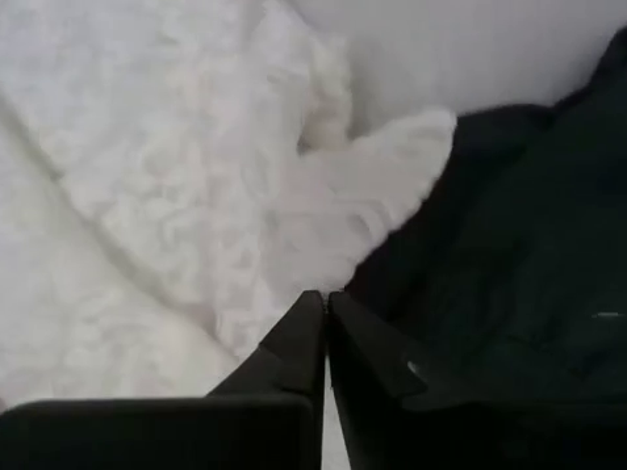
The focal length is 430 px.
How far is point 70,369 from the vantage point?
27.0cm

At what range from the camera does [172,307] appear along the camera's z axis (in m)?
0.26

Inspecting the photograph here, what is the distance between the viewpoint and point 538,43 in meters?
0.23

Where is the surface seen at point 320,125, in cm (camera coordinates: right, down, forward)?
(0.3, -6.1, 24.0)

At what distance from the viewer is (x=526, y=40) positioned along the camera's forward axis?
230mm

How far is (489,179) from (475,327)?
0.228 feet

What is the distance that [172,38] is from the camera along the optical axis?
25.4cm

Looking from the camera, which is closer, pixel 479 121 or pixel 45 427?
pixel 45 427

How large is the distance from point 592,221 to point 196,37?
0.756 ft

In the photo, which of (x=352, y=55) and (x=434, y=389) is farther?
(x=352, y=55)

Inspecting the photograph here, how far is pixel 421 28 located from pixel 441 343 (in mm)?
168

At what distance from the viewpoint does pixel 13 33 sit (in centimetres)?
26.4

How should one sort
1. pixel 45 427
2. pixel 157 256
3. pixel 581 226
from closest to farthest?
1. pixel 45 427
2. pixel 581 226
3. pixel 157 256

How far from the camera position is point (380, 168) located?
0.21 meters

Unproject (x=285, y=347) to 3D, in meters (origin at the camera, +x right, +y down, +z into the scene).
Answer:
(-0.005, 0.020, 0.074)

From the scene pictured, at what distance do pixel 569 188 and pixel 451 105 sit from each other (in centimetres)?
7.7

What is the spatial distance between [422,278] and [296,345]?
139 millimetres

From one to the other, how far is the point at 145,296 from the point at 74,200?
7.9 centimetres

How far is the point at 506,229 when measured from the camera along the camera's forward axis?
0.640 ft

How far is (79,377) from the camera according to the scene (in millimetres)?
270

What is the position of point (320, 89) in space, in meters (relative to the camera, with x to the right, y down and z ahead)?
(0.003, -0.080, 0.235)

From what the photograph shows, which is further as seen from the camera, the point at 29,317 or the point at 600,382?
the point at 29,317

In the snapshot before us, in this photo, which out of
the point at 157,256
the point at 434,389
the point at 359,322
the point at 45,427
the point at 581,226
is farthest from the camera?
the point at 157,256
